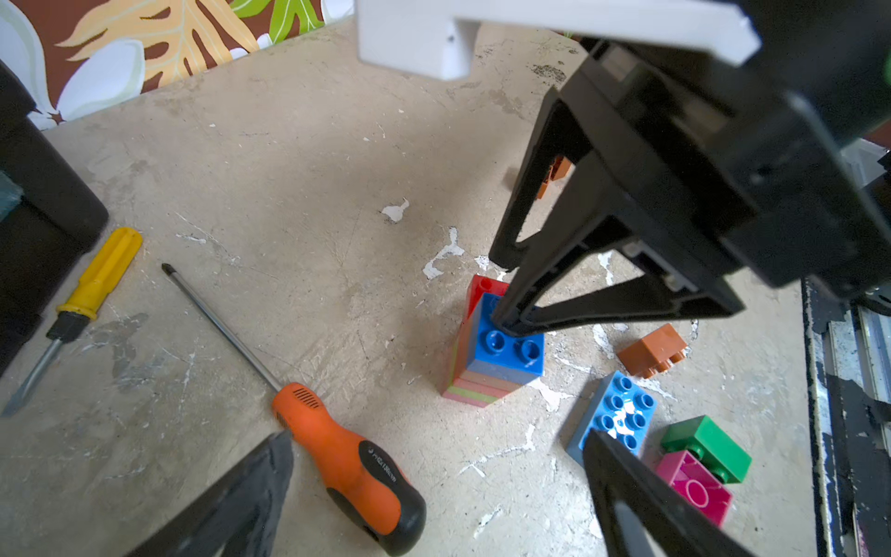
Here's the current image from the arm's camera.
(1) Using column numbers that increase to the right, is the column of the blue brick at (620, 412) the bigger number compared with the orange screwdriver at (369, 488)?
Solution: yes
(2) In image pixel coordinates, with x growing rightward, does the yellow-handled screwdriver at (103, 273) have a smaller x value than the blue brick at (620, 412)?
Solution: yes
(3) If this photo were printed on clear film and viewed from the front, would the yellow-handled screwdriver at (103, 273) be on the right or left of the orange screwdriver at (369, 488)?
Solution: left
